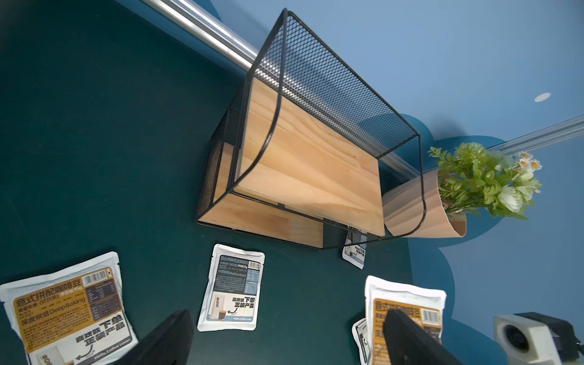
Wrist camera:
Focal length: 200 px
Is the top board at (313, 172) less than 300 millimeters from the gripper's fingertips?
Yes
